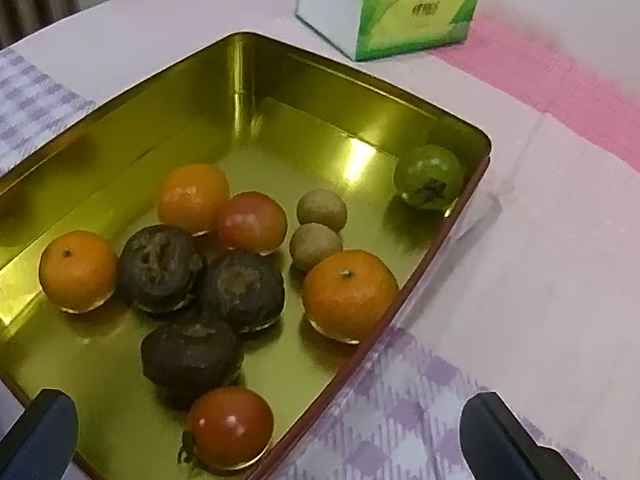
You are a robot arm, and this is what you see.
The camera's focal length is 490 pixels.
(1) If this image were rotated 180 degrees, on which side of the orange at pixel (350,289) would the tomato at pixel (227,432) be, left or right?
[A] right
[B] left
Solution: [A]
(2) If this photo were turned upside down, which would then appear lower in it: the orange at pixel (350,289) or the tomato at pixel (227,432)?
[A] the orange
[B] the tomato
Solution: [A]
(3) Reading the photo row by row from the bottom, which of the tomato at pixel (227,432) or the orange at pixel (350,289) would you reach first?
[A] the orange
[B] the tomato
Solution: [B]
